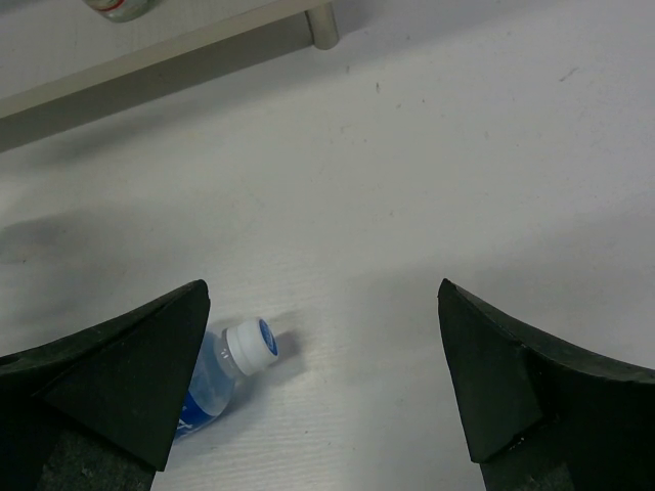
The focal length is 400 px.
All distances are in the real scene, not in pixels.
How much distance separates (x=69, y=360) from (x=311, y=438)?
0.202 meters

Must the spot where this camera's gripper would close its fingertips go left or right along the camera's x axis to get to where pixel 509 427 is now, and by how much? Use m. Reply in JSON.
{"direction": "right", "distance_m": 0.043}

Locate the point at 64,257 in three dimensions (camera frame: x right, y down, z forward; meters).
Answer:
(-0.233, 0.012, 0.341)

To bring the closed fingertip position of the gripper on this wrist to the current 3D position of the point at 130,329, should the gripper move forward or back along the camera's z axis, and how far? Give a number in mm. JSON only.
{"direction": "back", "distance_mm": 53}

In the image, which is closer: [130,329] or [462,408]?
[130,329]

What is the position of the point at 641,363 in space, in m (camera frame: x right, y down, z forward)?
(0.175, 0.069, 0.228)

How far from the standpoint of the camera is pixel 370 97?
0.340 meters

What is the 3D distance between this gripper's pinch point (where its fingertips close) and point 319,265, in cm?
14.2

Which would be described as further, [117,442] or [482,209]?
[482,209]

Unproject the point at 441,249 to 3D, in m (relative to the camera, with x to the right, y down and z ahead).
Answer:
(0.073, 0.004, 0.278)

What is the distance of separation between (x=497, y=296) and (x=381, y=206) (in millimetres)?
102

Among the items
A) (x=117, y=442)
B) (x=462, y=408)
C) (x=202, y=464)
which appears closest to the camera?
(x=117, y=442)

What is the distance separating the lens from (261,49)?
389 millimetres

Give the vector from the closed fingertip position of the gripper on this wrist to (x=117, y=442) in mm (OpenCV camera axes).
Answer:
(-44, 27, -59)

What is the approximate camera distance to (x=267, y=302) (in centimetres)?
28.9

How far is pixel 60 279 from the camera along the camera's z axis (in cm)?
33.3

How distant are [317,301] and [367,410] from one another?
0.079 m

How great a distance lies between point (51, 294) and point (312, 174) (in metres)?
0.238

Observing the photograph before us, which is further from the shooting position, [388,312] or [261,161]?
[261,161]

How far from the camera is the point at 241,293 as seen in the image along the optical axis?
0.296 metres

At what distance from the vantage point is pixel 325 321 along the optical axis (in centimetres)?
27.5

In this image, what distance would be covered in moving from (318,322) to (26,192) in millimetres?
320

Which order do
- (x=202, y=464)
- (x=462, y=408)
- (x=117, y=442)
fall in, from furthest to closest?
(x=202, y=464) > (x=462, y=408) > (x=117, y=442)

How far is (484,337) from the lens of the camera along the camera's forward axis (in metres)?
0.100

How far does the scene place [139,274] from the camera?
1.048 ft

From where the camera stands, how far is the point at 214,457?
256mm

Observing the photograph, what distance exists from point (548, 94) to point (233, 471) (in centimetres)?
34.9
